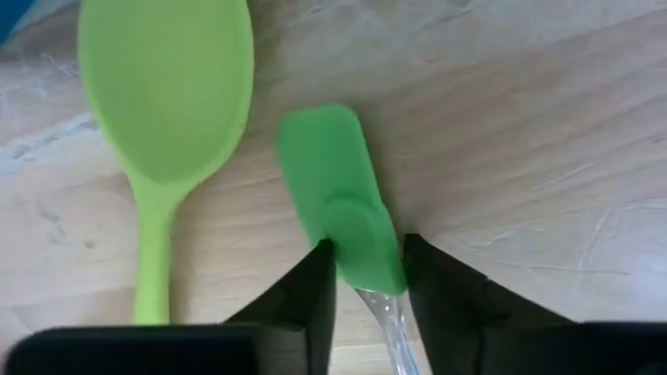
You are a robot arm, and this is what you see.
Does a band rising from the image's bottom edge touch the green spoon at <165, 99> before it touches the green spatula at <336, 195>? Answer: no
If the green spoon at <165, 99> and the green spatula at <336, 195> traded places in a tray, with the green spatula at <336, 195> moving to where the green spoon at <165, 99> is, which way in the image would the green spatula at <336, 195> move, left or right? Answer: left
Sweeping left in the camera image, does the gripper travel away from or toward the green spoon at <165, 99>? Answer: toward
